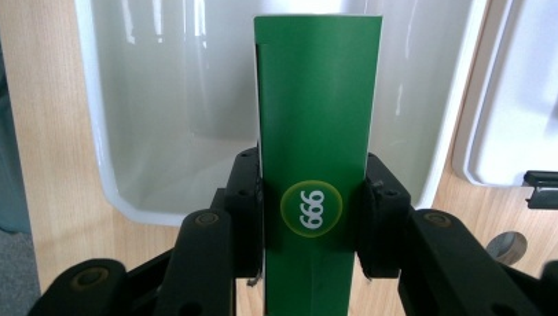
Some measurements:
- Depth to the spot at pixel [272, 179], please.
A. 85 millimeters
B. 58 millimeters
- A
- whats closer to the camera the spot at pixel [91, 149] or the spot at pixel [21, 242]
A. the spot at pixel [21, 242]
B. the spot at pixel [91, 149]
- B
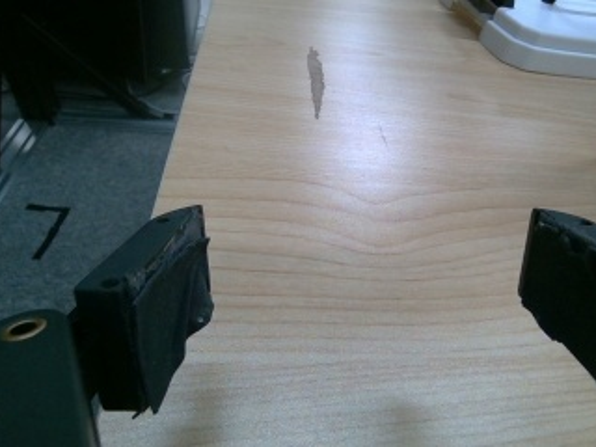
- Depth to the spot at pixel [498, 94], please.
A. 276 millimeters
B. 401 millimeters
- A
- whats closer to the camera the spot at pixel [179, 371] or the spot at pixel [568, 21]
A. the spot at pixel [568, 21]
B. the spot at pixel [179, 371]
- B
